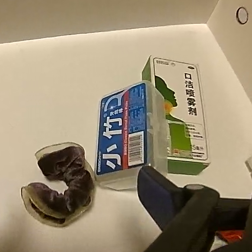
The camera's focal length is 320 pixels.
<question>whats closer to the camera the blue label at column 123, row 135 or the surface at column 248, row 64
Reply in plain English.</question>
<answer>The nearer one is the blue label at column 123, row 135.</answer>
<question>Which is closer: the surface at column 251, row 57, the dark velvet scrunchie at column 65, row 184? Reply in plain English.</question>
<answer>the dark velvet scrunchie at column 65, row 184</answer>
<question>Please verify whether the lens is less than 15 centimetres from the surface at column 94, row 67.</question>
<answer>No.</answer>
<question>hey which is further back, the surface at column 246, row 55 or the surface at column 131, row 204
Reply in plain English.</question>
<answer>The surface at column 246, row 55 sits farther back.</answer>
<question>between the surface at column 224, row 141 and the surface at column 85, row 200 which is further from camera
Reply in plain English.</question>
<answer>The surface at column 224, row 141 lies farther out.</answer>
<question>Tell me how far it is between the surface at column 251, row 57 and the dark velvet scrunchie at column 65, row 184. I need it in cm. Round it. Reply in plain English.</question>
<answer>Approximately 26 centimetres.</answer>
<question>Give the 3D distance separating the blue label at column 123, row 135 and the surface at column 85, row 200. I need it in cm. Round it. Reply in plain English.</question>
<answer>Estimated: 6 centimetres.</answer>
